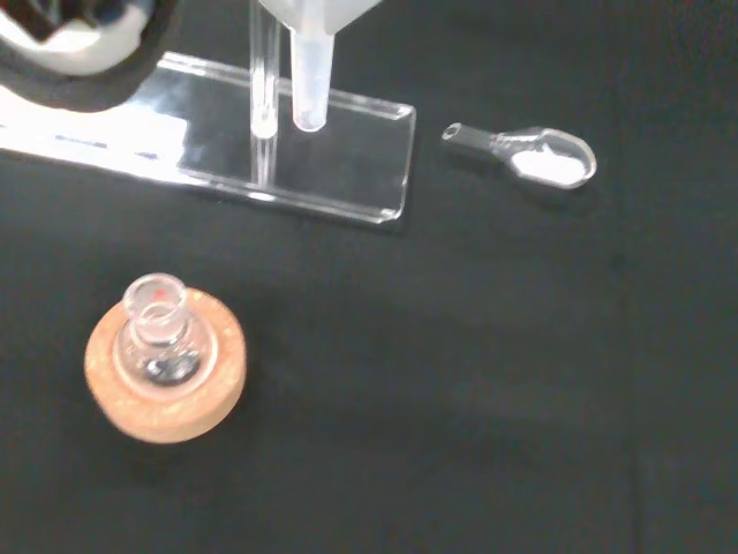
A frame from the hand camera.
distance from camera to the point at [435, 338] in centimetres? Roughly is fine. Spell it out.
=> Forty-three centimetres.
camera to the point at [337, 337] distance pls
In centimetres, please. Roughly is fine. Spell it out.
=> Forty-two centimetres.
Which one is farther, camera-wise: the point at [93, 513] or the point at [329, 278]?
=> The point at [329, 278].
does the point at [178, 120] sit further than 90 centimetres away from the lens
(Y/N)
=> N.
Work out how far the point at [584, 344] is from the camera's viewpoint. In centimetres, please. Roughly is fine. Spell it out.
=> Forty-four centimetres.
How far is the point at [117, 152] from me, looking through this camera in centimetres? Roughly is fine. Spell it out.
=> Forty-five centimetres.
